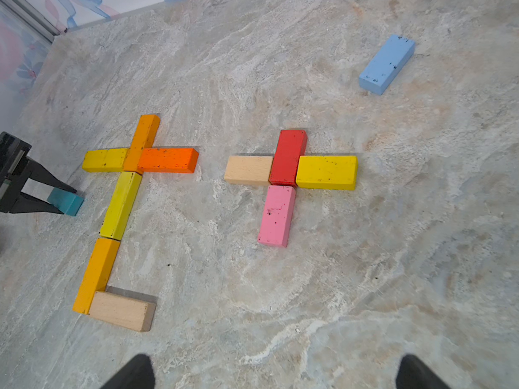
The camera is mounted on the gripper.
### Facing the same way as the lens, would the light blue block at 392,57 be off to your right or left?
right

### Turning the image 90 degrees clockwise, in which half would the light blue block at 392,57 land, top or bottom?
bottom

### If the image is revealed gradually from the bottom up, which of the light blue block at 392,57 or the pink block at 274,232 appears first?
the pink block

